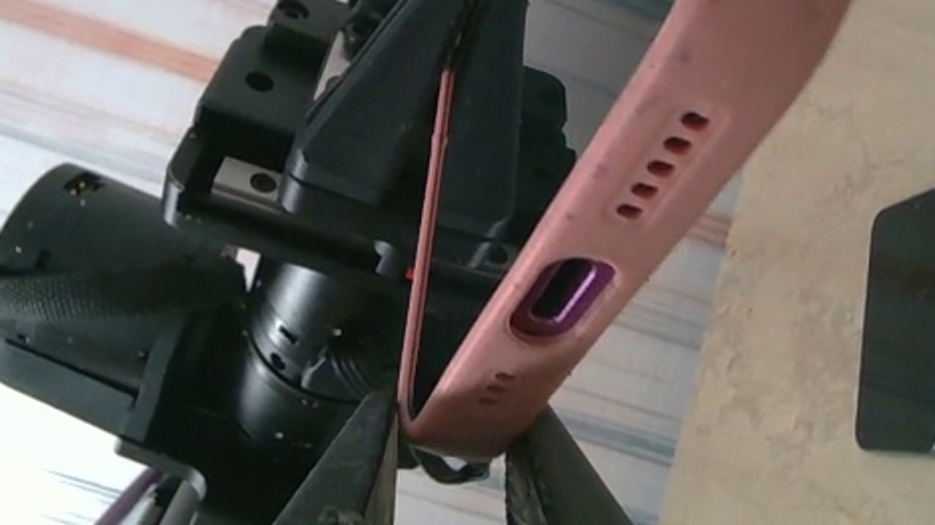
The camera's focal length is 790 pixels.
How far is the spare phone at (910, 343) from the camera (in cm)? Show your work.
True size: about 14.4 cm
Edges: (903, 451), (921, 194)
Size in the image = sqrt((921 - 903)^2 + (451 - 194)^2) = 258 px
Depth = focal length * true size / size in the image = 790 * 14.4 / 258 = 44.1 cm
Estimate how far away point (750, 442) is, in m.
0.580
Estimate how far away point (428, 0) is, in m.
0.143
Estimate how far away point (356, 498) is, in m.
0.072
